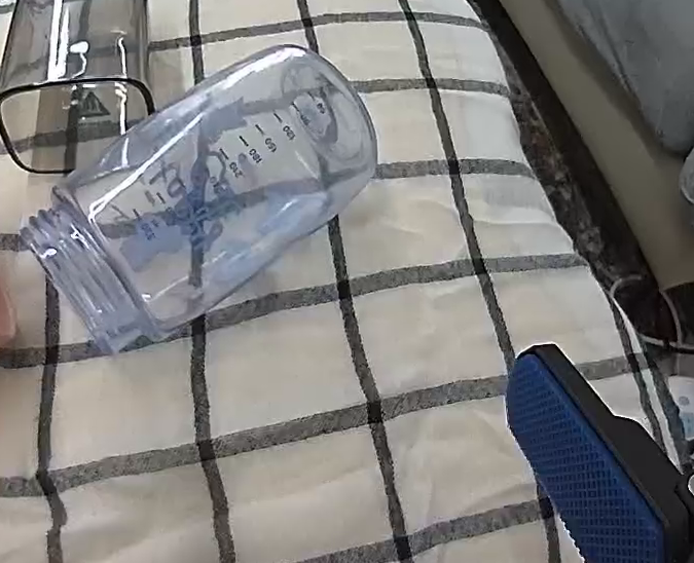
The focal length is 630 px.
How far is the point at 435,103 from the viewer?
0.32 metres

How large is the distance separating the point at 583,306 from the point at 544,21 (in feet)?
2.26

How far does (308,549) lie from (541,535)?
0.288 feet

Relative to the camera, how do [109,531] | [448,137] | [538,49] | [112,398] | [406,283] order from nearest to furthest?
[109,531] < [112,398] < [406,283] < [448,137] < [538,49]

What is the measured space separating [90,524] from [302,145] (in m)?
0.15

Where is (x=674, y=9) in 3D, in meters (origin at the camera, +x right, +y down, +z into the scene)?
(0.367, -0.269, 0.574)

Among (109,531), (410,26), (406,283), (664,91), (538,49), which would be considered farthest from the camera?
(538,49)

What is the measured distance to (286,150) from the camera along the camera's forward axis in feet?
0.70

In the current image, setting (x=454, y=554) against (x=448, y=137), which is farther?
(x=448, y=137)

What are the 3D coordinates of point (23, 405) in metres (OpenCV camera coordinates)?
(-0.119, 0.051, 0.214)

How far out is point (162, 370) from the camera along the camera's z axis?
23.1 centimetres

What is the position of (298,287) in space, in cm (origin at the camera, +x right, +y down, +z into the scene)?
(-1.9, 0.2, 25.6)

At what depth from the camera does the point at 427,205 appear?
0.937 ft

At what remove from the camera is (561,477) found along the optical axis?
9.6 cm

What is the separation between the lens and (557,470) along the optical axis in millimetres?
98

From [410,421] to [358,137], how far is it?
0.355ft

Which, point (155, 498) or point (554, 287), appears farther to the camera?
point (554, 287)

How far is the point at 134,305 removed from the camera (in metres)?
0.19

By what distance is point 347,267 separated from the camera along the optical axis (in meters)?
0.26

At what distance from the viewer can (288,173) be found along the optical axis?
214 millimetres

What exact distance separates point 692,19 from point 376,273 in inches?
21.13

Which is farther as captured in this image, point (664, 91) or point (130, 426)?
point (664, 91)

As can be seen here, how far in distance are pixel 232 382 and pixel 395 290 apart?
0.08 m
